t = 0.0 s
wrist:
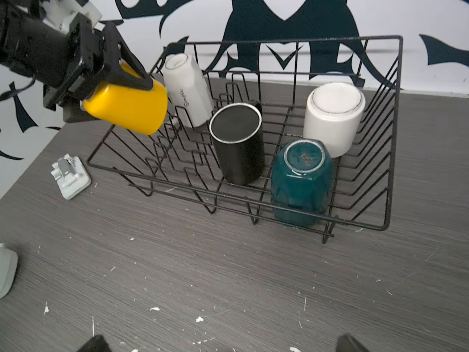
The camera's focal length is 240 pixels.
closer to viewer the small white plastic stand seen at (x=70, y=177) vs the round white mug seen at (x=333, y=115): the round white mug
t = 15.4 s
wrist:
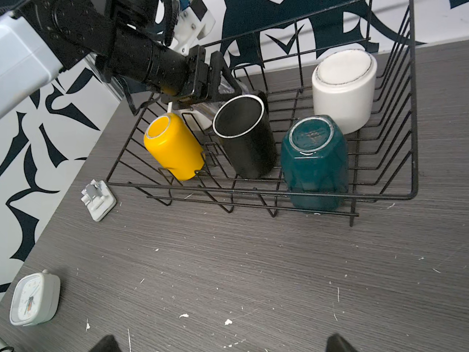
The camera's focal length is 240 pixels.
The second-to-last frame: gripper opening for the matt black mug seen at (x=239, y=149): 7.7 centimeters
